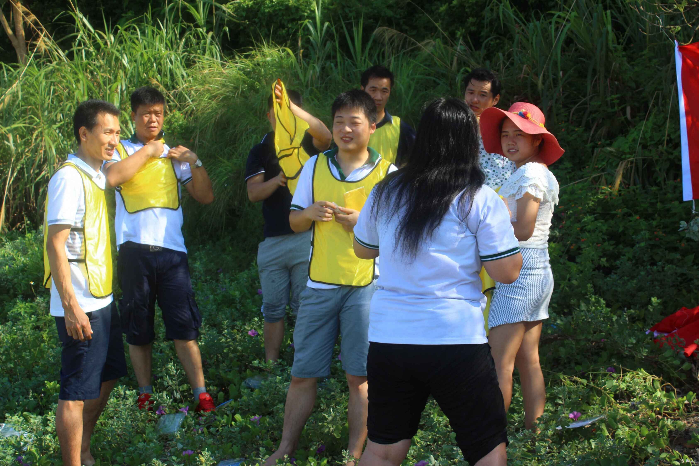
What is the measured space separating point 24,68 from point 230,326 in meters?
5.23

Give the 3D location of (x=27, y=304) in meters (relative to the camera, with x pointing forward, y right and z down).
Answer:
(5.89, -2.83, 0.63)

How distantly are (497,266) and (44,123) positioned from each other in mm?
6760

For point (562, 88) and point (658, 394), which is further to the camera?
point (562, 88)

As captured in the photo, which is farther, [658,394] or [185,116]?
[185,116]

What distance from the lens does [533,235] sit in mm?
3123

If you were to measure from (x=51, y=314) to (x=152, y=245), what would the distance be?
738 millimetres

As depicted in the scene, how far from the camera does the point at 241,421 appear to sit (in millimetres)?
3566

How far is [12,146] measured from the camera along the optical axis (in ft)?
25.0

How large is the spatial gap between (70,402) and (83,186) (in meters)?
1.03

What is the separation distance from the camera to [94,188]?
3332 millimetres

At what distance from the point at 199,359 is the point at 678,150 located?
14.0 feet

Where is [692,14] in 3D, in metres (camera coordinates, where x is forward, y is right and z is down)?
(5.24, 2.68, -1.71)

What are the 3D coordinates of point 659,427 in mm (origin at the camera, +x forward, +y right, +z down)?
(3203, 1482, 927)

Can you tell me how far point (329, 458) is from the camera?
131 inches

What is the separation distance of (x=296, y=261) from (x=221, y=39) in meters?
5.93

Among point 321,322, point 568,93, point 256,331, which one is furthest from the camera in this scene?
point 568,93

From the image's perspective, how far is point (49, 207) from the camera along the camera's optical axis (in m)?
3.18

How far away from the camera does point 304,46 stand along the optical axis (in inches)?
346

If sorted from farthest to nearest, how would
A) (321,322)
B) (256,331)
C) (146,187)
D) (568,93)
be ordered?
1. (568,93)
2. (256,331)
3. (146,187)
4. (321,322)

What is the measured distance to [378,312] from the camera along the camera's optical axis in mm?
2430

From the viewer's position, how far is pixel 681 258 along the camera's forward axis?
5141 millimetres

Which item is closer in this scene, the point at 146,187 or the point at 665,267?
the point at 146,187
